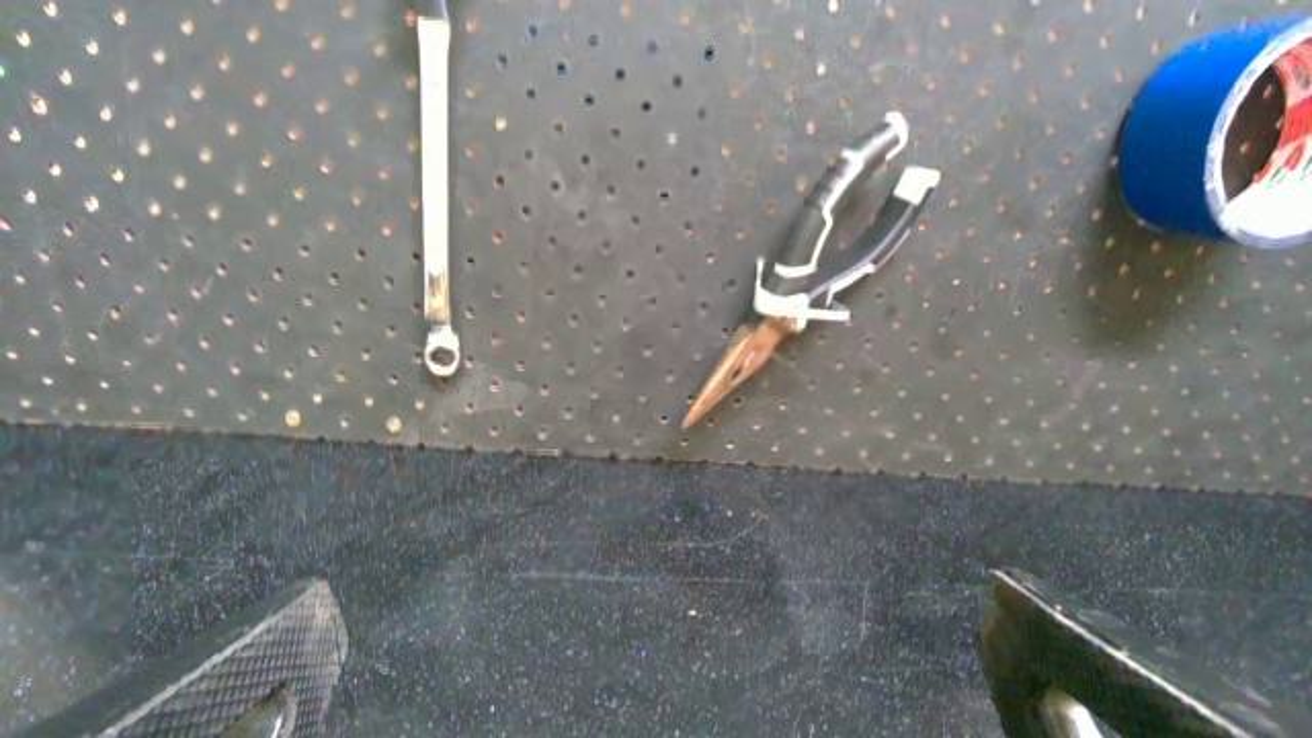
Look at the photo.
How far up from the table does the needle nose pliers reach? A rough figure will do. 184 mm
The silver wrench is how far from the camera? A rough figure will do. 292 mm
